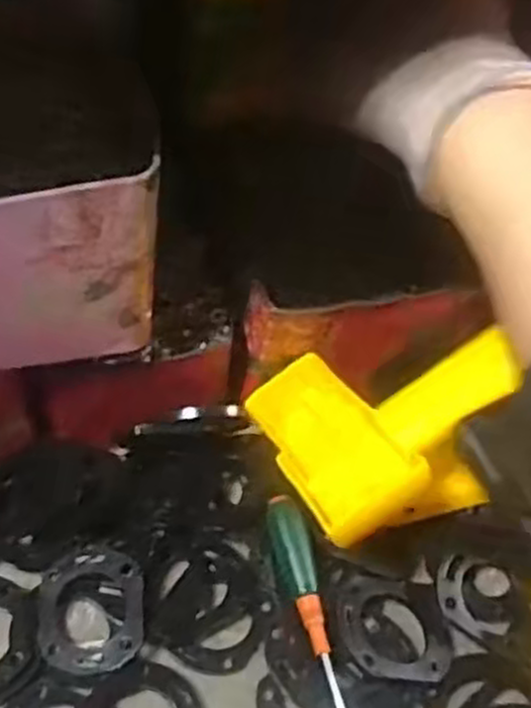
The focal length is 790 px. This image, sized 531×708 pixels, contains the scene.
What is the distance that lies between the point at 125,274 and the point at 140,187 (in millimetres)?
38

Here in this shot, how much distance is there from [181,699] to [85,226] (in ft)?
0.672

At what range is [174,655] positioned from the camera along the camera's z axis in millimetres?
351

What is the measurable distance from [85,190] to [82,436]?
0.150 meters

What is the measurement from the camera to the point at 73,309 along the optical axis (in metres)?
0.330

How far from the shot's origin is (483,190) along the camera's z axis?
11.14 inches

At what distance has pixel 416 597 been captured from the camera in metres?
0.388

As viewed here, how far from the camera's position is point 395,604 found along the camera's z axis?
15.22 inches

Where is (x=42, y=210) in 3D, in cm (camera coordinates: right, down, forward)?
(-8.1, -5.1, 29.3)

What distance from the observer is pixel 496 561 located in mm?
383

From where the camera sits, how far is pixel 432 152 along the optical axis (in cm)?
29.7

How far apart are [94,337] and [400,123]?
14.5 centimetres

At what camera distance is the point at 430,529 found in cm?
40.0

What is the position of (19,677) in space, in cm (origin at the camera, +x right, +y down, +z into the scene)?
(-11.0, 14.4, 32.8)

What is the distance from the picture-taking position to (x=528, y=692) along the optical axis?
34.9 centimetres

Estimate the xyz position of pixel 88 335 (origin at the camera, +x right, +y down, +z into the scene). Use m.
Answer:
(-0.077, -0.008, 0.343)
